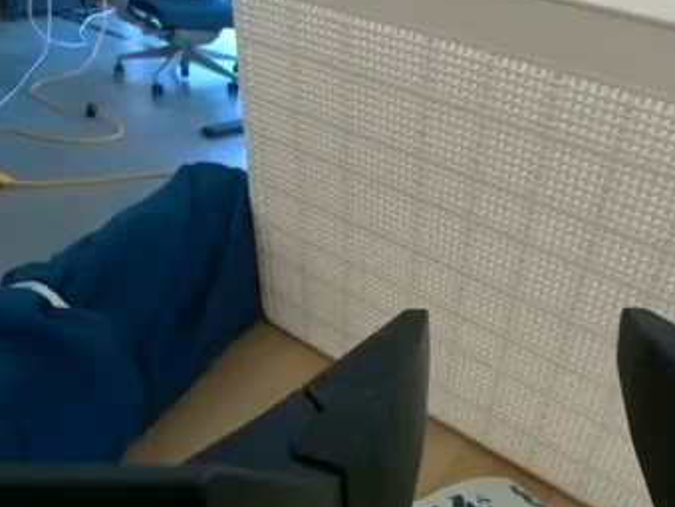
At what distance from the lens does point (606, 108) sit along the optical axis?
0.218m

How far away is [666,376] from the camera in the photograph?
78 mm

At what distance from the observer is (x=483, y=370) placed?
0.312 meters

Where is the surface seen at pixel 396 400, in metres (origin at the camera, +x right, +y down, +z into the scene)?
(0.007, 0.018, 0.079)

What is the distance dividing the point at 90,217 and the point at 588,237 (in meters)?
2.364

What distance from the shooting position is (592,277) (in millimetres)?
252

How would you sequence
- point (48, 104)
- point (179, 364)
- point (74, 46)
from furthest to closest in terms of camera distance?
point (74, 46), point (48, 104), point (179, 364)

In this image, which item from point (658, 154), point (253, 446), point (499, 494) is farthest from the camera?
point (499, 494)

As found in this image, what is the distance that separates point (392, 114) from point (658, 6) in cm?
27.8

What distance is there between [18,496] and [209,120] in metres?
3.461

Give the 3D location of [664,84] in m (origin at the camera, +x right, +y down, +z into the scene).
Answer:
(0.111, -0.058, 0.202)

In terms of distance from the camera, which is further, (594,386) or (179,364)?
(179,364)

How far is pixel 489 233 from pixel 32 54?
13.949ft

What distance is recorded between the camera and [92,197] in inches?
99.68

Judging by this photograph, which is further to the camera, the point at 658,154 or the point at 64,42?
the point at 64,42

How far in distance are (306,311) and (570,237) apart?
17.2cm

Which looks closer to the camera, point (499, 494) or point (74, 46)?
point (499, 494)

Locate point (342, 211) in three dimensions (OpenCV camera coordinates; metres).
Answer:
(0.004, -0.021, 0.324)

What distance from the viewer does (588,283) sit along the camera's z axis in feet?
0.836

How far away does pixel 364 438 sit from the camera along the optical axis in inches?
2.63

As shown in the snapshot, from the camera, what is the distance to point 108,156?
9.397 feet

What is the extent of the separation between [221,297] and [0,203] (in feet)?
7.749

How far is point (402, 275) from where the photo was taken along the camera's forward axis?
1.044ft
